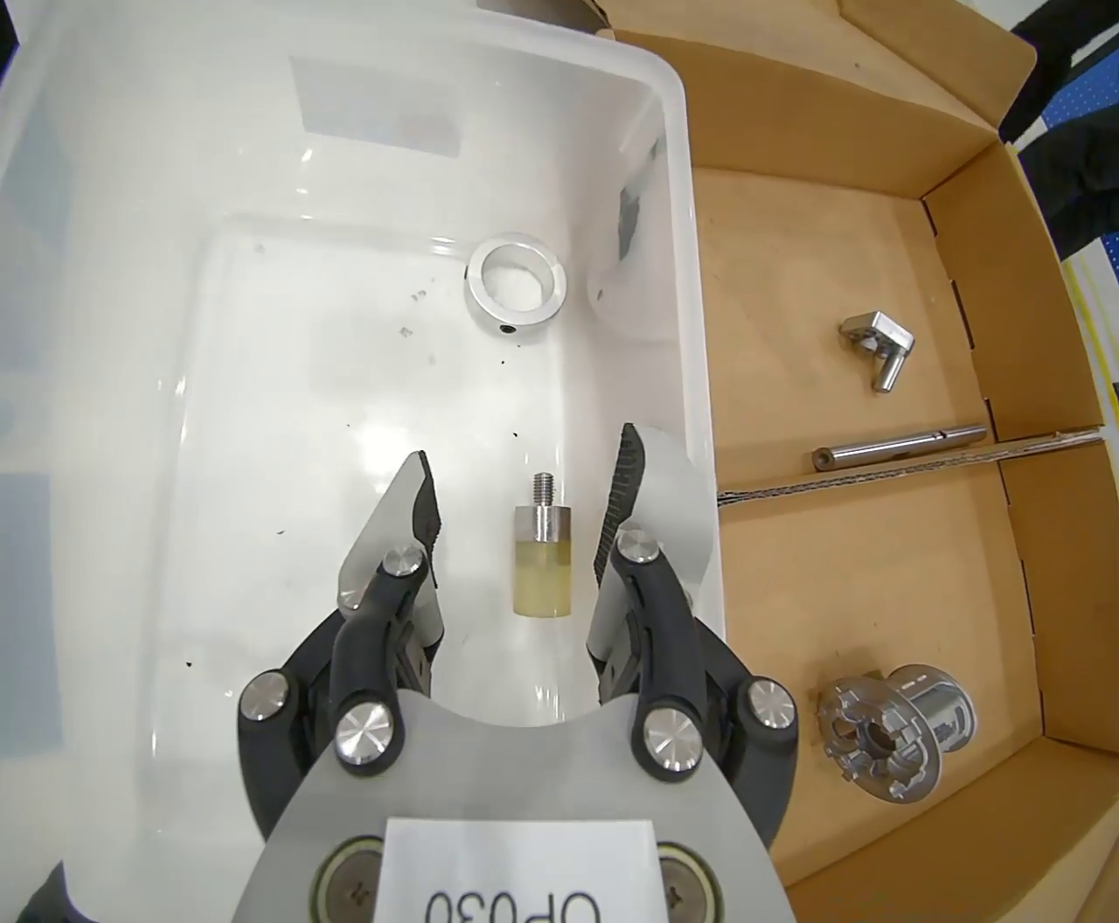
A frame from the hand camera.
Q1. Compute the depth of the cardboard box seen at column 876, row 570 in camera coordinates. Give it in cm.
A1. about 24.2 cm

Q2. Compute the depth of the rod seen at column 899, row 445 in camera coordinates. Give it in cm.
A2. about 24.6 cm

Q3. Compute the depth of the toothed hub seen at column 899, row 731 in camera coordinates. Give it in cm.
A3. about 17.5 cm

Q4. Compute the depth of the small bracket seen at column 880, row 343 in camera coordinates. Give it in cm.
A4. about 25.2 cm

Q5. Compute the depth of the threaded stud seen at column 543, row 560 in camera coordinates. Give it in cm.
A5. about 17.3 cm

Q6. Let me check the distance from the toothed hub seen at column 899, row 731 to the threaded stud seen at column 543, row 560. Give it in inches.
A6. about 7.0 in

